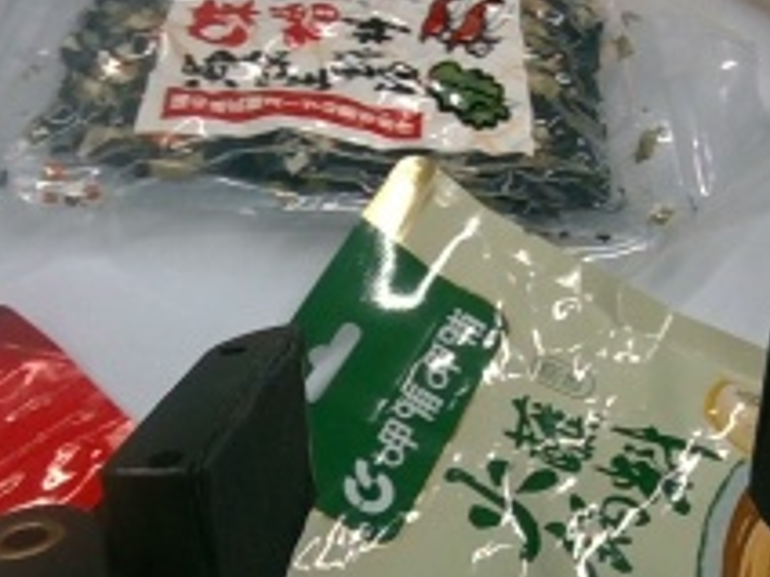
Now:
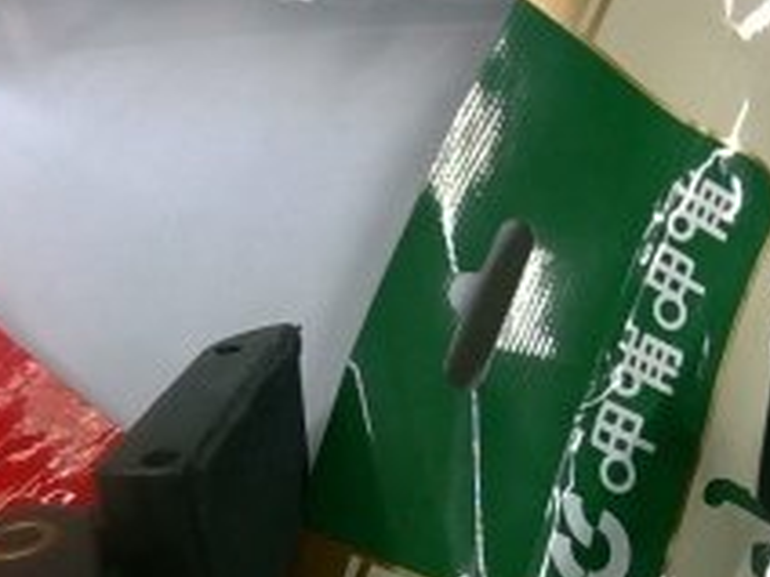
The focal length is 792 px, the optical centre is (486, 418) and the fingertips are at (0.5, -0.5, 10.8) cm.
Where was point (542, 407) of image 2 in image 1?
[354, 417]
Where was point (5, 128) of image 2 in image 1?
[100, 274]
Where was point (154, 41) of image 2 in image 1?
[186, 236]
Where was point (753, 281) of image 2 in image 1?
[489, 369]
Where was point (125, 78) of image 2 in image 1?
[167, 253]
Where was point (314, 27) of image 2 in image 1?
[273, 231]
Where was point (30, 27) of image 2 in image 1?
[122, 227]
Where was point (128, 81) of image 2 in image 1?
[169, 255]
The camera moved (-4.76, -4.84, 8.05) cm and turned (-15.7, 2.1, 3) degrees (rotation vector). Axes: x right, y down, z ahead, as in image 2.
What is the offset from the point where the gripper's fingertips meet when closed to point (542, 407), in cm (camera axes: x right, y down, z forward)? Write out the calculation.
Match in image 1: (354, 417)
Lens distortion: small
Without the rotation = (354, 417) rotated by (15.7, -2.1, -3) degrees = (312, 202)
Disparity in x = 312 - 542 = -230 px
Pixels from centre = 312 - 486 = -174 px
Depth = (focal length * move right - pixels from centre * move ahead) / disparity = (792 * (-4.76) - (-174) * 8.05) / (-230) = (-3769.92 - (-1400.7)) / (-230) = -2369.22 / (-230) = 10.3 cm
Right of the camera = (x - centre x) * depth / focal length = (542 - 486) * 10.3 / 792 = 0.7 cm
Down from the camera = (y - centre y) * depth / focal length = (407 - 418) * 10.3 / 792 = -0.1 cm
From the fingertips = (right, down, depth) - fingertips = (0.7, -0.1, 10.3) - (0.5, -0.5, 10.8) = (0.2, 0.4, -0.5) cm
If I closed now, would that point be between the fingertips? yes
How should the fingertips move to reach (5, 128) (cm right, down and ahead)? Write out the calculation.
Match in image 1: (100, 274)
Lens distortion: small
Without the rotation = (100, 274) rotated by (15.7, -2.1, -3) degrees = (12, 51)
Disparity in y = 51 - 128 = -77 px
Pixels from centre = 51 - 418 = -367 px
Depth = (focal length * move down - pixels from centre * move ahead) / disparity = (792 * (-4.84) - (-367) * 8.05) / (-77) = (-3833.28 - (-2954.35)) / (-77) = -878.93 / (-77) = 11.4 cm
Right of the camera = (x - centre x) * depth / focal length = (5 - 486) * 11.4 / 792 = -6.9 cm
Down from the camera = (y - centre y) * depth / focal length = (128 - 418) * 11.4 / 792 = -4.2 cm
From the fingertips = (right, down, depth) - fingertips = (-6.9, -4.2, 11.4) - (0.5, -0.5, 10.8) = (-7.4, -3.7, 0.6) cm
If I closed now, would that point be between the fingertips? no
